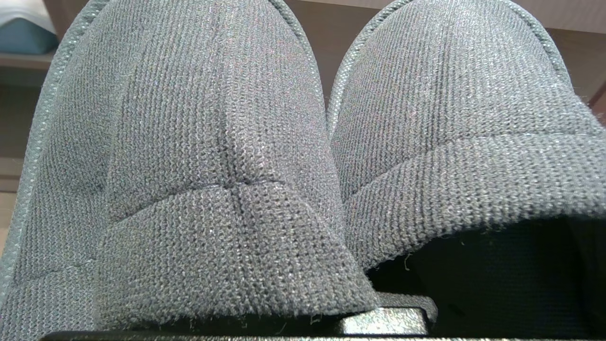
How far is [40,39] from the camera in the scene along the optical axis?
2.197 ft

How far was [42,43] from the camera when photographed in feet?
2.218

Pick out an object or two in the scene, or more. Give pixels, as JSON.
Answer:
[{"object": "slippers", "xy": [303, 156]}]

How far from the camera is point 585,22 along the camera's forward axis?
60.7 centimetres
